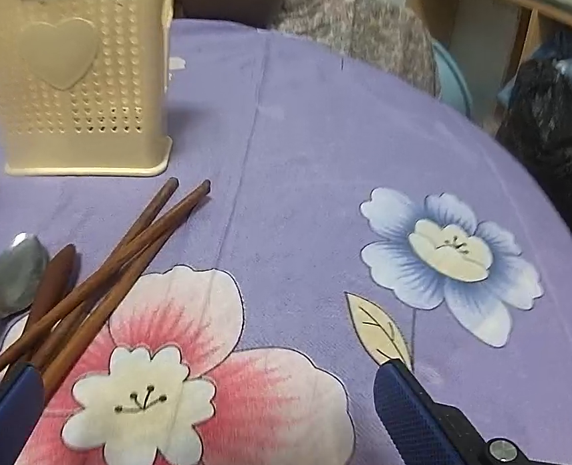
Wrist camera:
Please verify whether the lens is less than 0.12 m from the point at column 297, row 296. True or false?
False.
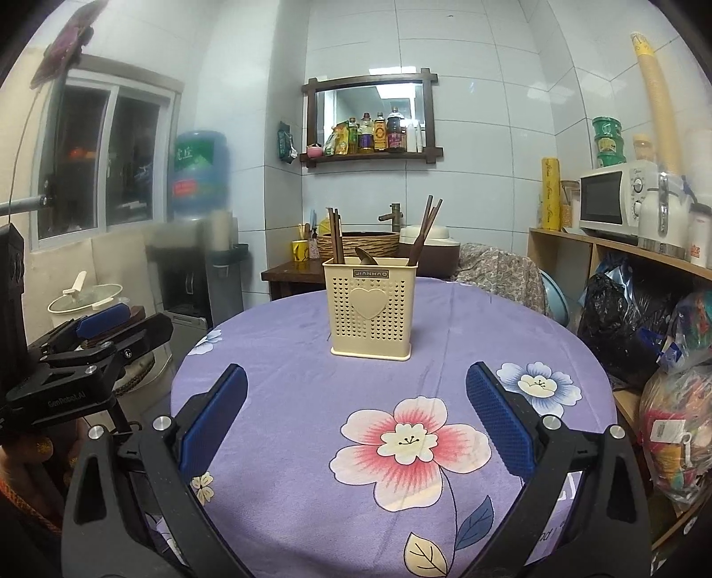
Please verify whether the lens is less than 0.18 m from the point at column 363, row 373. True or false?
False.
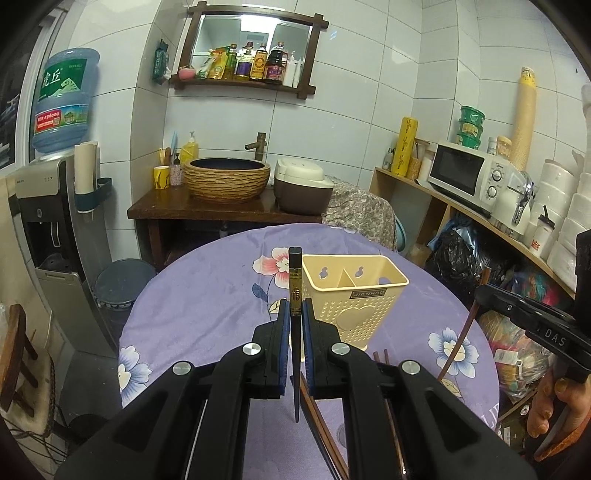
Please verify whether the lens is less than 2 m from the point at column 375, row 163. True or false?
True.
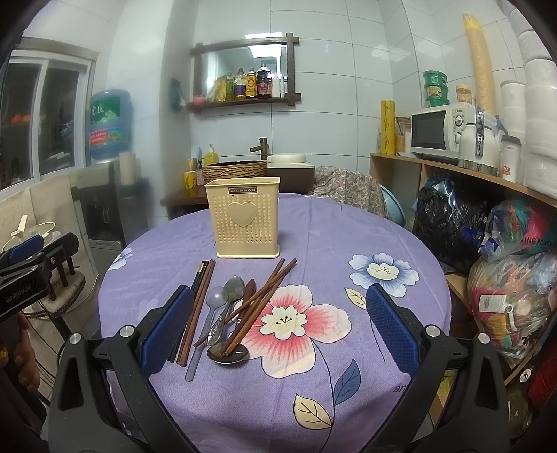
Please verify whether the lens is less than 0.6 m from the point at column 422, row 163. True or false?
False.
